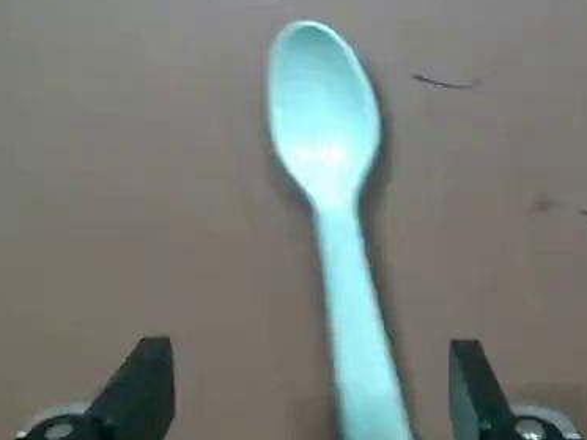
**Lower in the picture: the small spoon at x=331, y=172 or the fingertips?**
the fingertips

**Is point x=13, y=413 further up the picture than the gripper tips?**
no

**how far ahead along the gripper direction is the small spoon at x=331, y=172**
about 37 mm

